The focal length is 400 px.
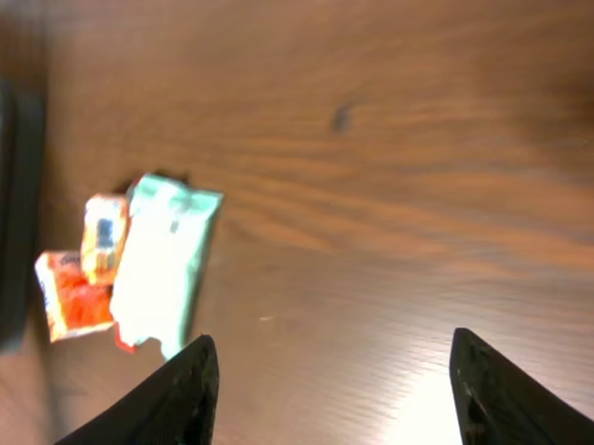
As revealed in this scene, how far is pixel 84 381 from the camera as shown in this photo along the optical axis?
429mm

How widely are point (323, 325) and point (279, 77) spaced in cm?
16.9

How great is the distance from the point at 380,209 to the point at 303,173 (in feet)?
0.197

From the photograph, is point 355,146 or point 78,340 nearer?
point 355,146

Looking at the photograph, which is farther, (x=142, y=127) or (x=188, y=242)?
(x=142, y=127)

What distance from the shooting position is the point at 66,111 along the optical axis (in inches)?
18.34

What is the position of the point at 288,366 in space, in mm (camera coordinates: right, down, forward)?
(-5, 95, 267)

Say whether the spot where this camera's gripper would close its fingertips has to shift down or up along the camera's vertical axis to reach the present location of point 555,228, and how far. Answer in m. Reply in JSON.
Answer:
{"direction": "up", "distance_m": 0.032}

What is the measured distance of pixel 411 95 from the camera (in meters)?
0.218

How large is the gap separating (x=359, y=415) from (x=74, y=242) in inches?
14.09

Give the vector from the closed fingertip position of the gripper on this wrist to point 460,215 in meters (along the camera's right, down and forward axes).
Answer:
(0.078, -0.038, 0.106)

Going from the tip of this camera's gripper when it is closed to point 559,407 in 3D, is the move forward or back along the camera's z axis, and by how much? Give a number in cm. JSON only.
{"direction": "back", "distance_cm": 3.7}

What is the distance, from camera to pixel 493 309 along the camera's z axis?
0.624 ft

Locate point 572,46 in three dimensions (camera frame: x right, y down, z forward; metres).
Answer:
(0.125, -0.080, 0.172)

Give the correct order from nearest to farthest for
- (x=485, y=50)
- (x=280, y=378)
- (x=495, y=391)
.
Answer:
(x=495, y=391) → (x=485, y=50) → (x=280, y=378)

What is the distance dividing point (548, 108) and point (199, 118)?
24.7 cm

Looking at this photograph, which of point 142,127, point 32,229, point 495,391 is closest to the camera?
point 495,391

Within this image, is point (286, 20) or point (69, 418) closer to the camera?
point (286, 20)

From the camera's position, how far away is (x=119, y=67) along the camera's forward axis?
1.316 ft

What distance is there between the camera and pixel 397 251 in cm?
22.2

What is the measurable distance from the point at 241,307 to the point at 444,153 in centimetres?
17.6

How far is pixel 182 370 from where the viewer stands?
0.077m

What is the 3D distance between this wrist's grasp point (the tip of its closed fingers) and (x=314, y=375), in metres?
0.171

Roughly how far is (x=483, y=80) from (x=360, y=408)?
194 mm

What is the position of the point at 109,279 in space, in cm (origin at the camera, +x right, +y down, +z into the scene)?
(-15.6, 4.8, 34.8)

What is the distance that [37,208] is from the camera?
0.502 meters

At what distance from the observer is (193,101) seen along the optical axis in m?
0.332
